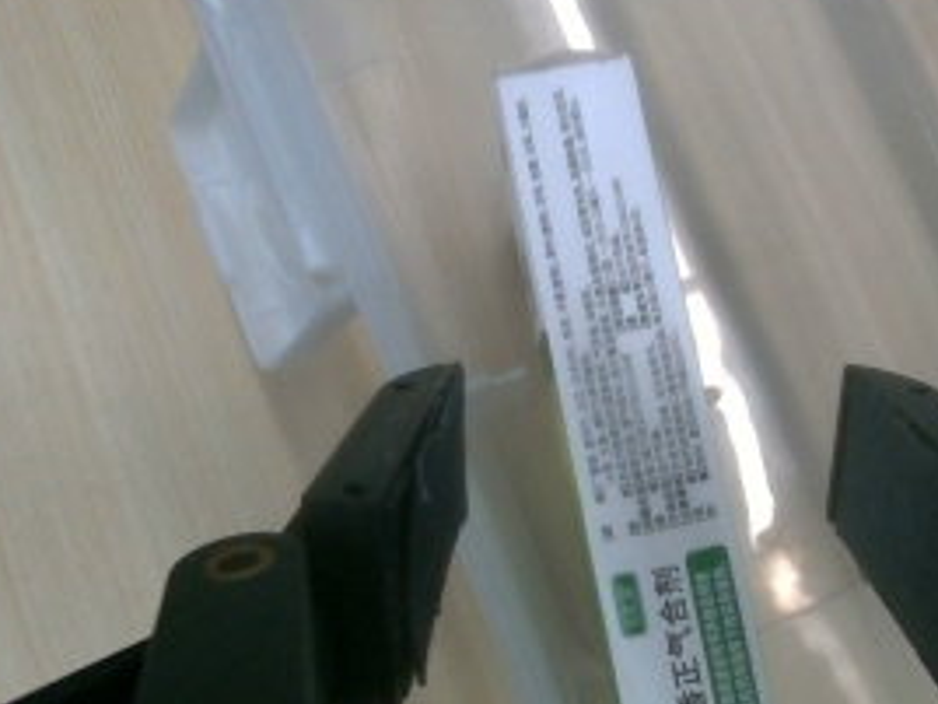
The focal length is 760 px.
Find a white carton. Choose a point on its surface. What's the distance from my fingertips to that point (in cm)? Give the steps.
Where the fingertips would meet: pixel (639, 411), depth ≈ 11.2 cm
White carton: pixel (589, 197), depth ≈ 14.3 cm
Forward = object depth - fingertip depth = 14.3 - 11.2 = 3.1 cm
Right of the fingertips ≈ -0.7 cm
Down from the fingertips ≈ -3.8 cm
Total distance = √(forward² + right² + down²) = √(3.1² + (-0.7)² + (-3.8)²) = 5.0 cm
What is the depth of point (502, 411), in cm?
23.7
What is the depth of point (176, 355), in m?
0.233
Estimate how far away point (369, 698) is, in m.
0.072
